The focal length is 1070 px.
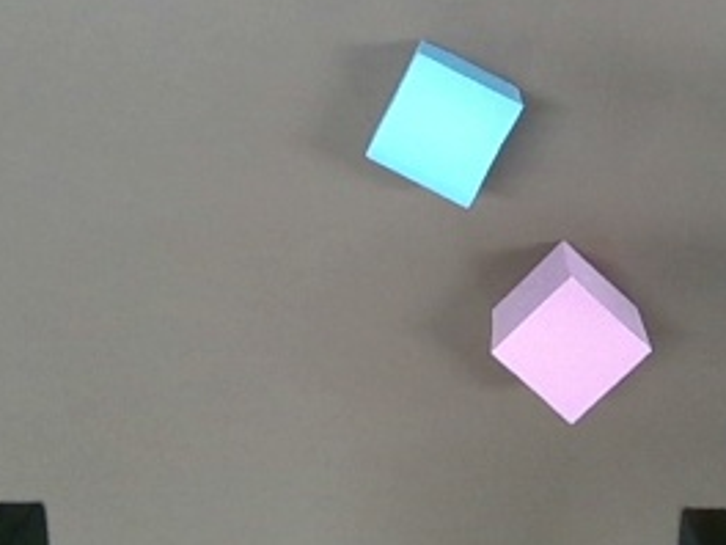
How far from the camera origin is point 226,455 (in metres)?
0.675

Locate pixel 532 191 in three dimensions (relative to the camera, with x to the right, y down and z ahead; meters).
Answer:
(0.097, -0.047, 0.604)

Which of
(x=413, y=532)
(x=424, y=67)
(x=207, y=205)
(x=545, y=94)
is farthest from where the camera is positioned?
(x=413, y=532)

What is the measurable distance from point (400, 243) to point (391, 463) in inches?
5.56

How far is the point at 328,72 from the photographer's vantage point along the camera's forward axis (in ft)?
1.942

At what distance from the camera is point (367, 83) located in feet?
1.944

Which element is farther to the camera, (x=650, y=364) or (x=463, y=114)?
(x=650, y=364)

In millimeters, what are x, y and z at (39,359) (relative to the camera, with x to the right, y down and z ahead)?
(-194, 51, 664)

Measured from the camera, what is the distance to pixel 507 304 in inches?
23.94

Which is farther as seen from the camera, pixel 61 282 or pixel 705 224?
pixel 61 282

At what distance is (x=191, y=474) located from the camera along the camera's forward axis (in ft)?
2.235

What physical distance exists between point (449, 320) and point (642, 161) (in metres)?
0.146

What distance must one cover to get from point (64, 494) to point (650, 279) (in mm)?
384

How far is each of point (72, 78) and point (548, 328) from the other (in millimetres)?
299

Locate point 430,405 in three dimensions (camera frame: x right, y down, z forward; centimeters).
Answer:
(4.2, 7.9, 65.3)

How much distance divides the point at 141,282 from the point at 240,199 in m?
0.079

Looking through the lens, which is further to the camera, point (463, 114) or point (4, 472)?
point (4, 472)

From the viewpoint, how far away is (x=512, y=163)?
60.0 centimetres

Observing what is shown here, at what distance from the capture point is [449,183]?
54.6 centimetres

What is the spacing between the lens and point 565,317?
1.838ft

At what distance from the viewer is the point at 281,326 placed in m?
0.644

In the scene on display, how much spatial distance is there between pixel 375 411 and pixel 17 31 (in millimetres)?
303

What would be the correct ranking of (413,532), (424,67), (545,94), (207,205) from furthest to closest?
1. (413,532)
2. (207,205)
3. (545,94)
4. (424,67)
